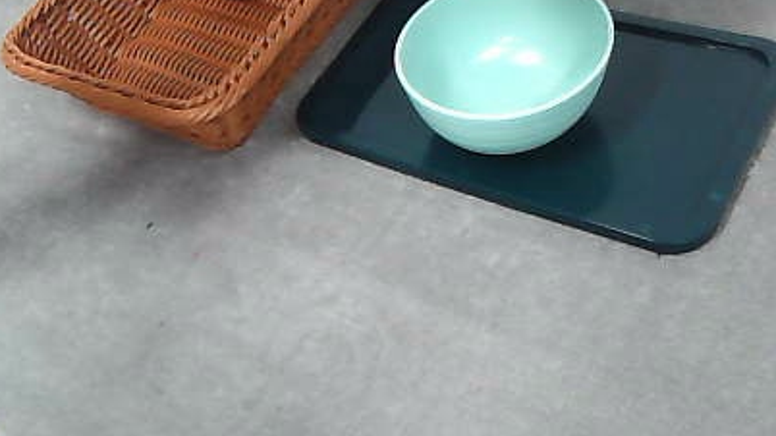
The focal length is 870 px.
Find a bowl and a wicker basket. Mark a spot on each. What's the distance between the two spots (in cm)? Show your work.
Bowl: pixel (502, 56), depth ≈ 52.8 cm
Wicker basket: pixel (128, 33), depth ≈ 63.4 cm
Gap across the image ≈ 25.9 cm
Depth gap = 63.4 - 52.8 = 10.6 cm
Total distance = √(gap across the image² + depth gap²) = √(25.9² + 10.6²) = 28.0 cm
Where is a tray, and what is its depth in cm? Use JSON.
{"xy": [647, 176], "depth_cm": 48.0}
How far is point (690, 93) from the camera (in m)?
0.507
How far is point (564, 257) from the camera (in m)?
0.465
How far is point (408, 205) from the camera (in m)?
0.507
